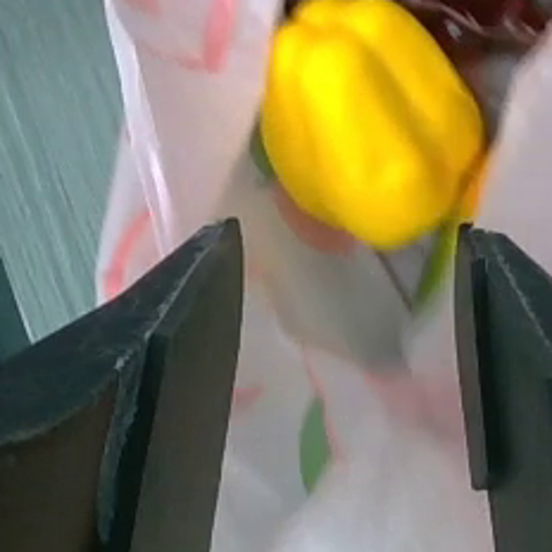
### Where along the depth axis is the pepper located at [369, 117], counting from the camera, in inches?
The camera is 12.6 in from the pepper located at [369, 117].

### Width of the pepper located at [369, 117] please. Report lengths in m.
About 0.076 m.

